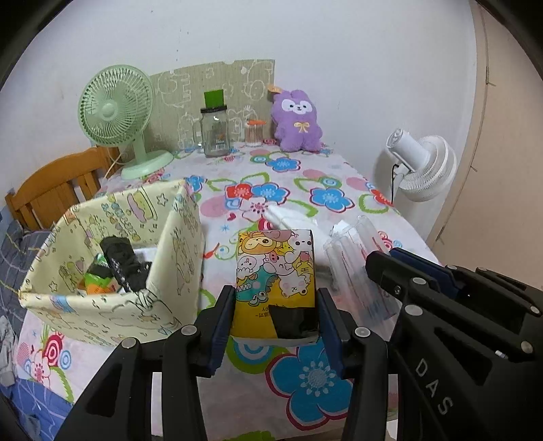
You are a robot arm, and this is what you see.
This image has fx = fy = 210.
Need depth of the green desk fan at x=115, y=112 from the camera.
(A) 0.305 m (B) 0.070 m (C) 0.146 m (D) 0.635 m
(A) 0.305 m
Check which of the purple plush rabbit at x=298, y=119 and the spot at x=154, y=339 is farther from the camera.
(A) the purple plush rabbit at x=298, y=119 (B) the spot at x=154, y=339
(A) the purple plush rabbit at x=298, y=119
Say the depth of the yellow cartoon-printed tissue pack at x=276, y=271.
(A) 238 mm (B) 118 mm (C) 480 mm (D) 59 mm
(B) 118 mm
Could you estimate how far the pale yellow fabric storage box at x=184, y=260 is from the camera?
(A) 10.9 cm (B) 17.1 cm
(B) 17.1 cm
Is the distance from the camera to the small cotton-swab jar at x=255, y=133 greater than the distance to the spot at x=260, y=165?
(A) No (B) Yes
(B) Yes
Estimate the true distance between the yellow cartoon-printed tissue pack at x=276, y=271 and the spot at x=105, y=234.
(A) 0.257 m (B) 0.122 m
(A) 0.257 m
